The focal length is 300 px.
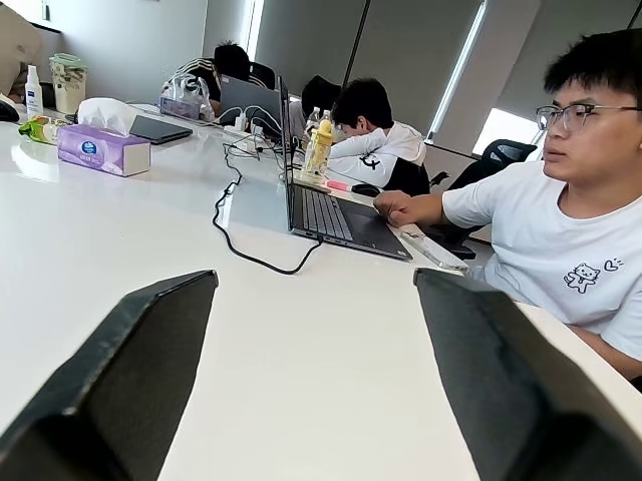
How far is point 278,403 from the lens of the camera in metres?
0.241

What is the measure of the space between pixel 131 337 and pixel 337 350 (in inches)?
10.89

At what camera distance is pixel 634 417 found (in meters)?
0.366

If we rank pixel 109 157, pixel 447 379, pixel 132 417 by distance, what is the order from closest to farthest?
pixel 132 417, pixel 447 379, pixel 109 157

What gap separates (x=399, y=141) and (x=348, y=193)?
0.471m

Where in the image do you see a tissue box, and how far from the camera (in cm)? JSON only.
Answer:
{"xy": [101, 150], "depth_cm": 56.4}

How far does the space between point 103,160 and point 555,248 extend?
0.931 m

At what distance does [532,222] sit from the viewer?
704 mm

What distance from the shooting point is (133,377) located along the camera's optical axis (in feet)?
0.201

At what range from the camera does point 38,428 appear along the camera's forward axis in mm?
45

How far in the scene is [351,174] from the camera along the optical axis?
1.346 meters

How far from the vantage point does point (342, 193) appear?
99.6cm

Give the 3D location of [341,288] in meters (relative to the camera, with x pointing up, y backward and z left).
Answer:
(-0.044, -0.438, -0.031)

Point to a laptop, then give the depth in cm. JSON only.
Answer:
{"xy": [331, 215], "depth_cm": 70.8}

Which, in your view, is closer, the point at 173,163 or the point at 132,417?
the point at 132,417

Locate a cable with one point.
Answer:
(251, 259)

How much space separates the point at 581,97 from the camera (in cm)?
54.1

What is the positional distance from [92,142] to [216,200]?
23.6 centimetres

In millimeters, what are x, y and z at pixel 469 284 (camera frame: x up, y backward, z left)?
(-7, -82, -40)

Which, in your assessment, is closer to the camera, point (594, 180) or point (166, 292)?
point (166, 292)
